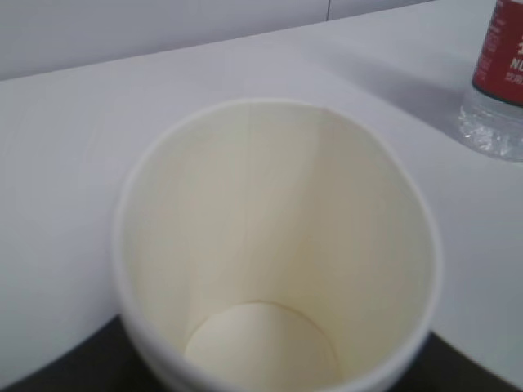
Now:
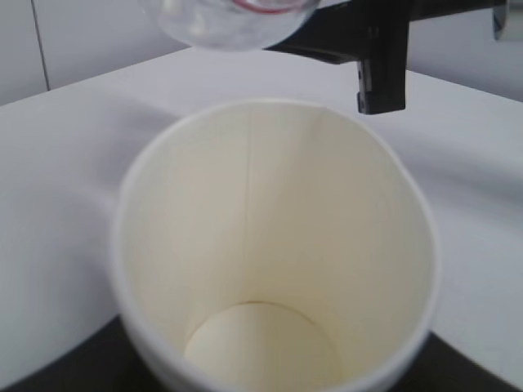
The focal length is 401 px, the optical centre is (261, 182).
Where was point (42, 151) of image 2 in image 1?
[336, 56]
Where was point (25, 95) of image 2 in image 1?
[310, 22]
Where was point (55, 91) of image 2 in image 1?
[332, 21]
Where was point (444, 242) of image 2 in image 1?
out of view
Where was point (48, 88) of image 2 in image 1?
[325, 19]
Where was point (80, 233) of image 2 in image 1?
[380, 106]
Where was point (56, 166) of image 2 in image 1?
[350, 66]
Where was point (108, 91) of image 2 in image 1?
[372, 24]
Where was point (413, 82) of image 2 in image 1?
out of view
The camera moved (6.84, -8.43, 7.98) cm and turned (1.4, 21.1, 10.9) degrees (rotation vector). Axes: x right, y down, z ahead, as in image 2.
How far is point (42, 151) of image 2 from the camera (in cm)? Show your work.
In image 1: (336, 56)
Lens distortion: small
With the camera's turn undone = (336, 56) rotated by (-1.4, -21.1, -10.9) degrees = (163, 68)
Disparity in x = 163 - 42 = 121 px
Pixels from centre = 163 - 261 = -98 px
Depth = (focal length * move right - pixels from centre * move ahead) / disparity = (401 * 6.84 - (-98) * 7.98) / 121 = (2742.84 - (-782.04)) / 121 = 3524.88 / 121 = 29.1 cm
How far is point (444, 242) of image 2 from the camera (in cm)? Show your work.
In image 1: out of view, so can't triangulate
Estimated depth: about 27.1 cm
